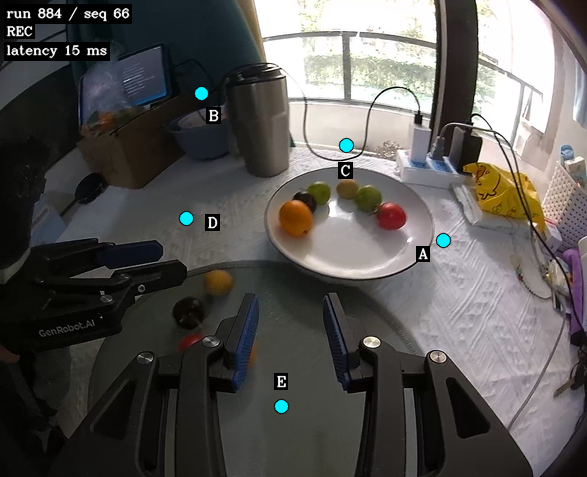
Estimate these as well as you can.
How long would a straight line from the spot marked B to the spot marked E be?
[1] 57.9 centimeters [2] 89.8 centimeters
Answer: [1]
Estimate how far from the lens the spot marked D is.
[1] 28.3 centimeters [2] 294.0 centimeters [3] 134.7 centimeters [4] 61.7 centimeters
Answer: [1]
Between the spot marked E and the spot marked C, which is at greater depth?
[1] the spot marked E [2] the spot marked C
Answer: [2]
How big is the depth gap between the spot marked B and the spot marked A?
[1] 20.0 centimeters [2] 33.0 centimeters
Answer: [1]
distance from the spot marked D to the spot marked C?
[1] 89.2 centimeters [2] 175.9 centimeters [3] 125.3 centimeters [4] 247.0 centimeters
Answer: [2]
